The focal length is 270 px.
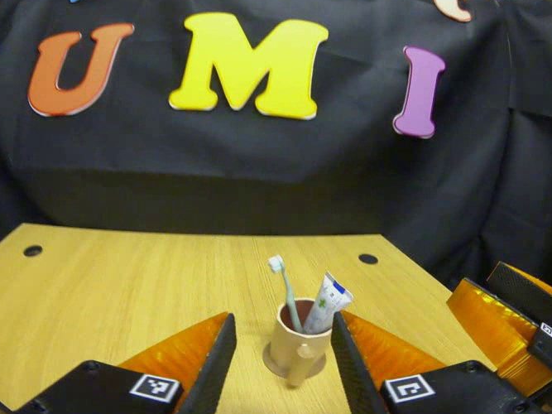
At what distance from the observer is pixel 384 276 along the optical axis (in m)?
0.429

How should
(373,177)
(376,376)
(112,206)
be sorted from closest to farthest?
(376,376) < (112,206) < (373,177)

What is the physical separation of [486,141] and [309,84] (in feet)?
1.638

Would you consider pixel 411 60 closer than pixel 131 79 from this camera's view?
No

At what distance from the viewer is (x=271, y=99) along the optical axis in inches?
13.87

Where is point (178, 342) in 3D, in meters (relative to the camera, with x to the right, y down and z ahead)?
(-0.042, 0.065, 0.094)

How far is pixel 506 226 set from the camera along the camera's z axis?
1.646ft

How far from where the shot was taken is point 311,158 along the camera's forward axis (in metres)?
0.408

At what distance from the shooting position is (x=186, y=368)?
7.3 cm

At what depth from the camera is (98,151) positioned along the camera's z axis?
30.1 cm

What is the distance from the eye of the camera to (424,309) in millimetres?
338

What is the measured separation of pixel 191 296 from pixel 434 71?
0.632 meters

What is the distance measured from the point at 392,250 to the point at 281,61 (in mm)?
473

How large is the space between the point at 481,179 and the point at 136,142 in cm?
73.5

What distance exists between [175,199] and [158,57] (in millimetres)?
239

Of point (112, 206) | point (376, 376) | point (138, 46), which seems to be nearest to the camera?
point (376, 376)

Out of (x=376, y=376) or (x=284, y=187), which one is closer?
(x=376, y=376)

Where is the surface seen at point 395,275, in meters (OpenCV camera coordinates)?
(0.218, 0.141, 0.436)

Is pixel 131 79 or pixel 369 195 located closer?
pixel 131 79

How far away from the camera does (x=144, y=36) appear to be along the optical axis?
10.40 inches

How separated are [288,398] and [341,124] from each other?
0.424 metres

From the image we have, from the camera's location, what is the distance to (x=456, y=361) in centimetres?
22.5

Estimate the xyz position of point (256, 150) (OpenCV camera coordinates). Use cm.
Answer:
(-2.9, -9.1, 36.7)
